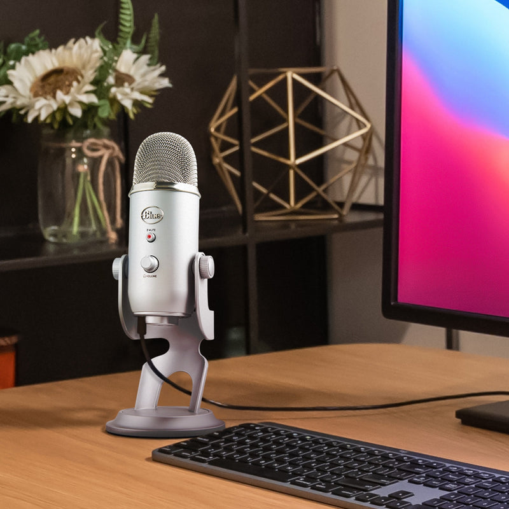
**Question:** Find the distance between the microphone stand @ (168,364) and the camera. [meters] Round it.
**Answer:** Approximately 1.40 meters.

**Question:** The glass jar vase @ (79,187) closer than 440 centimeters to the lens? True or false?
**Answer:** True.

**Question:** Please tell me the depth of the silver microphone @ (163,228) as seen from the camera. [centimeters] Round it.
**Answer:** Approximately 137 centimeters.

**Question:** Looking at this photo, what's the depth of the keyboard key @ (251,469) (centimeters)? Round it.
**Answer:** Approximately 125 centimeters.

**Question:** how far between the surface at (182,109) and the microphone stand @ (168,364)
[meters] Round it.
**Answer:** Approximately 1.09 meters.

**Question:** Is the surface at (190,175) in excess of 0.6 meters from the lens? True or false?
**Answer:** True.

